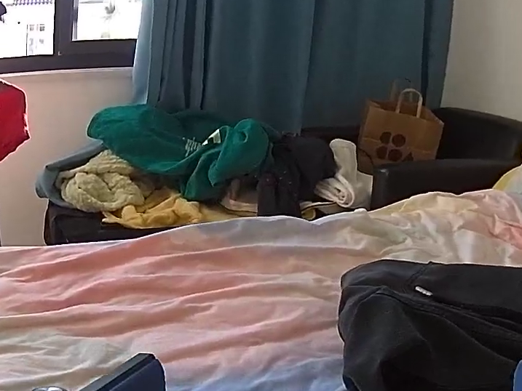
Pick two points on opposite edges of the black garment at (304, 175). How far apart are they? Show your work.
True size ≈ 21.5 cm
Endpoints: (259, 174), (331, 177)
Size in the image = √((331 − 259)² + (177 − 174)²) = 72 px
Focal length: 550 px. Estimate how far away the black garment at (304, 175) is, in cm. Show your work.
Distance = focal length × true size ÷ size in the image = 550 × 21.5 ÷ 72 = 164.2 cm
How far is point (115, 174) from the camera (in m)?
1.540
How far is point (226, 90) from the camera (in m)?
1.876
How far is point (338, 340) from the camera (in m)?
0.634
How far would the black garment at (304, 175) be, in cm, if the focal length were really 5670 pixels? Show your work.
Distance = focal length × true size ÷ size in the image = 5670 × 21.5 ÷ 72 = 1693.1 cm
